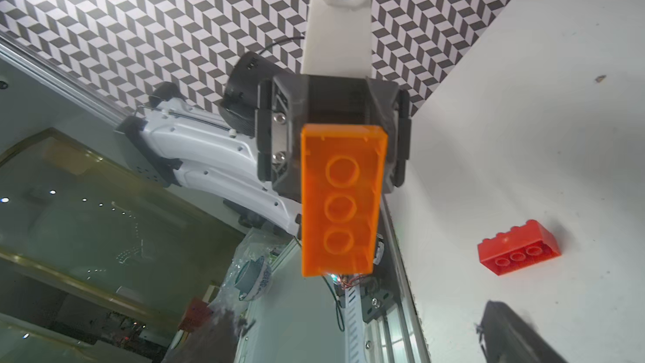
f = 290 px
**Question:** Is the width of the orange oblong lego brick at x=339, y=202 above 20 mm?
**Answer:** yes

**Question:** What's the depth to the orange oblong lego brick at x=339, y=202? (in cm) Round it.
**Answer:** 12 cm

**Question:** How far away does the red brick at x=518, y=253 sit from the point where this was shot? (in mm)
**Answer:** 263 mm

